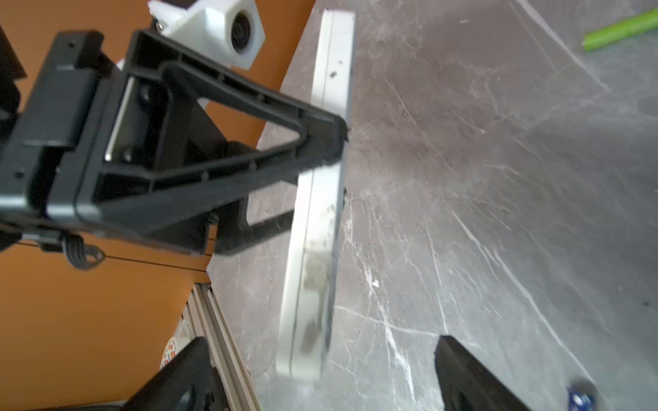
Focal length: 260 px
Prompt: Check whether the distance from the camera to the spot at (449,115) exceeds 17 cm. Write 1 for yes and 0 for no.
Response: 1

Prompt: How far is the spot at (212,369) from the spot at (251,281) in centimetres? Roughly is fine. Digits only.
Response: 15

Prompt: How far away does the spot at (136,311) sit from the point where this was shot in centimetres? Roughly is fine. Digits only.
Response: 54

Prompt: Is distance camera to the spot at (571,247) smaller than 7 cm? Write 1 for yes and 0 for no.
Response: 0

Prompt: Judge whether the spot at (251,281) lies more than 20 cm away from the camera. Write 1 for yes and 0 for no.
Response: 1

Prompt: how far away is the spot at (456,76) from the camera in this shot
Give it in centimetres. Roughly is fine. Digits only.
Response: 25

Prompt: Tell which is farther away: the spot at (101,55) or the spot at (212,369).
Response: spot at (212,369)

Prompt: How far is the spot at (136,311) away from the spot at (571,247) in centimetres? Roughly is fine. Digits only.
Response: 69

